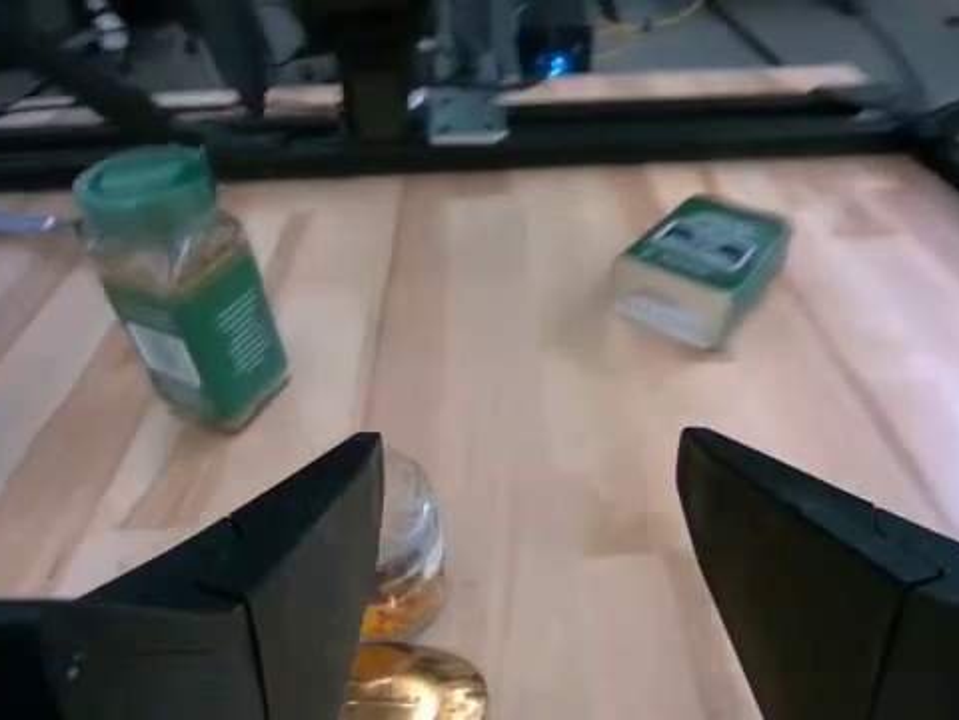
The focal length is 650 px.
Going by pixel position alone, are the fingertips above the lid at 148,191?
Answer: No.
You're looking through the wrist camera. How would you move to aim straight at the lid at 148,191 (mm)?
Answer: Left: 120 mm, then up: 32 mm.
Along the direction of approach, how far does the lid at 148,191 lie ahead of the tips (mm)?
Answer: 120 mm.
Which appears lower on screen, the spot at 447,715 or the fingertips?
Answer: The spot at 447,715.
